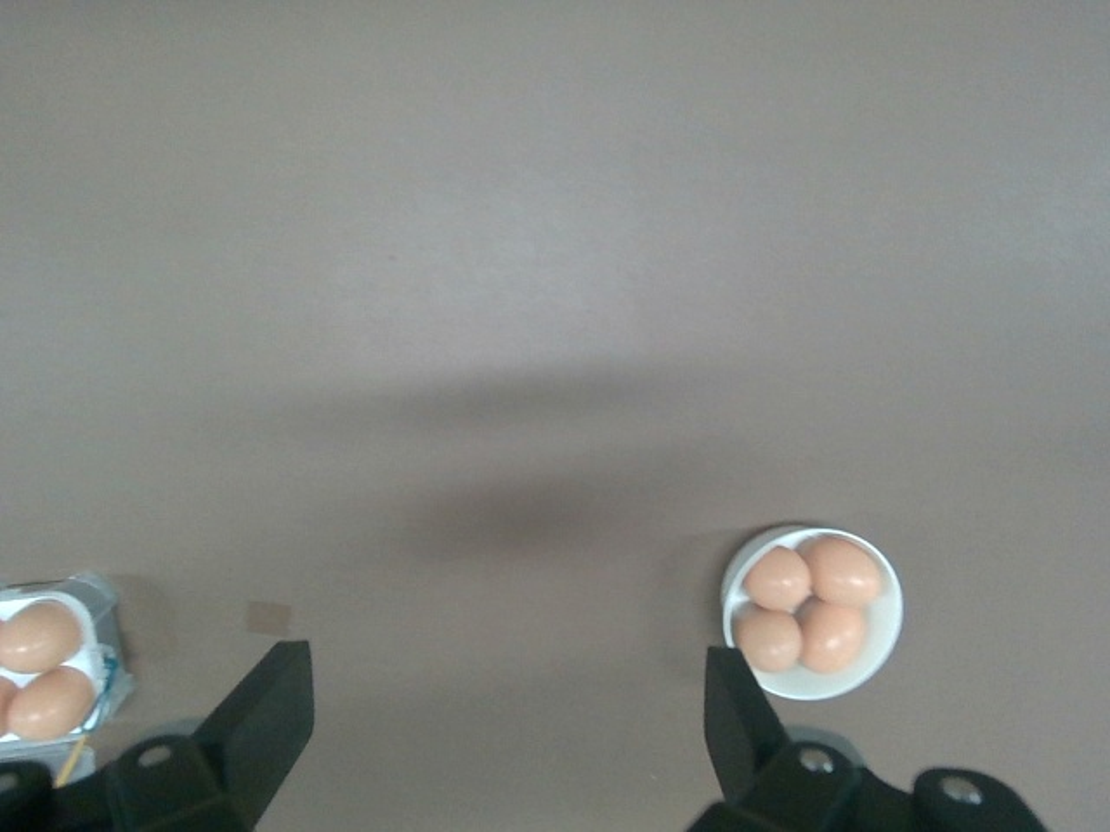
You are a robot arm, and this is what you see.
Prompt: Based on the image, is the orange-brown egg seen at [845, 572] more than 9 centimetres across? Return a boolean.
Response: false

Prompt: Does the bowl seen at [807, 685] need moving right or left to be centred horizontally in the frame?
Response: left

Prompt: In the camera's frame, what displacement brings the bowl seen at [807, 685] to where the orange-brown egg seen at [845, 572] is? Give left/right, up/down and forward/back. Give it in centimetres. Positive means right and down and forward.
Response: [+1.8, -8.1, -1.7]

